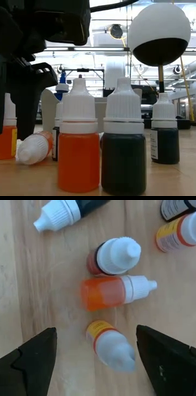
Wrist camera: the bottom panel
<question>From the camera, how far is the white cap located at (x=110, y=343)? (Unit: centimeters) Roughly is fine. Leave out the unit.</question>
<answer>9</answer>
